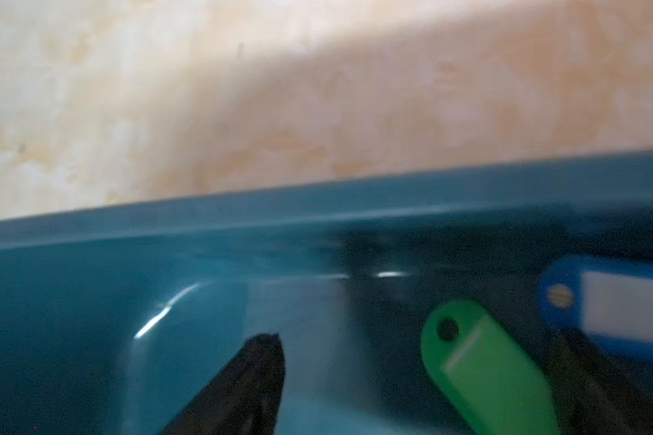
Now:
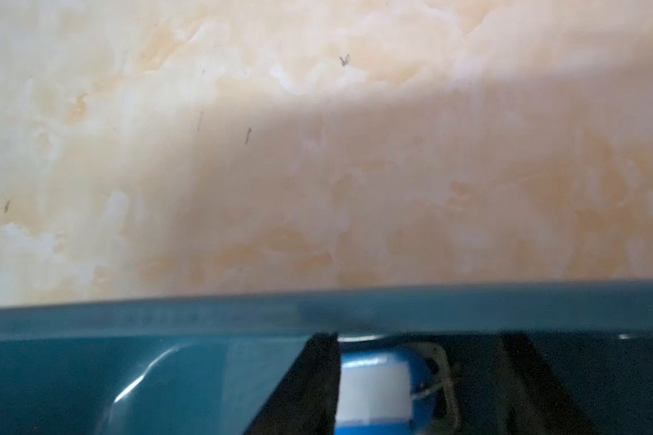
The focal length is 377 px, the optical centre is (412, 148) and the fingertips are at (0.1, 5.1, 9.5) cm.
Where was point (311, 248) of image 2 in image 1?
[306, 144]
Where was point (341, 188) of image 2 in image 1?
[331, 85]
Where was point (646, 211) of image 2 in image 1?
[631, 62]
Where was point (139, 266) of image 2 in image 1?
[146, 184]
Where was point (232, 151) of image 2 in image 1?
[226, 67]
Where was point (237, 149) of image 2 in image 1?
[230, 64]
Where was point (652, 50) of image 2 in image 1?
out of view
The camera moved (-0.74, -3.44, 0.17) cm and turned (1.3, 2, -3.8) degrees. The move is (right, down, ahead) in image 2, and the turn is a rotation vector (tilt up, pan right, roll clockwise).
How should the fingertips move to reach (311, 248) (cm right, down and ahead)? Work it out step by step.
In image 1: (306, 144)
Lens distortion: small
With the camera's turn undone = (306, 144) rotated by (-1.3, -2, 3.8) degrees = (292, 145)
Shift in y = 145 - 248 = -103 px
Pixels from centre = 145 - 148 = -3 px
Depth = (focal length * move down - pixels from centre * move ahead) / shift = (377 * (-3.44) - (-3) * 0.17) / (-103) = (-1296.88 - (-0.51)) / (-103) = -1296.37 / (-103) = 12.6 cm
Right of the camera ≈ -3.4 cm
Down from the camera ≈ 3.1 cm
From the fingertips = (right, down, depth) - fingertips = (-3.4, 3.1, 12.6) - (0.1, 5.1, 9.5) = (-3.5, -2.0, 3.1) cm
Is that point where the fingertips would close? no
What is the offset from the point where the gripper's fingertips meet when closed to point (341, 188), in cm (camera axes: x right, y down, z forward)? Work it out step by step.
In image 1: (331, 85)
Lens distortion: small
With the camera's turn undone = (331, 85) rotated by (-1.3, -2, 3.8) degrees = (322, 88)
Shift in y = 88 - 188 = -100 px
Pixels from centre = 88 - 148 = -60 px
Depth = (focal length * move down - pixels from centre * move ahead) / shift = (377 * (-3.44) - (-60) * 0.17) / (-100) = (-1296.88 - (-10.2)) / (-100) = -1286.68 / (-100) = 12.9 cm
Right of the camera = (x - centre x) * depth / focal length = (341 - 412) * 12.9 / 377 = -2.4 cm
Down from the camera = (y - centre y) * depth / focal length = (188 - 148) * 12.9 / 377 = 1.4 cm
From the fingertips = (right, down, depth) - fingertips = (-2.4, 1.4, 12.9) - (0.1, 5.1, 9.5) = (-2.5, -3.7, 3.4) cm
Is that point where the fingertips would close? no
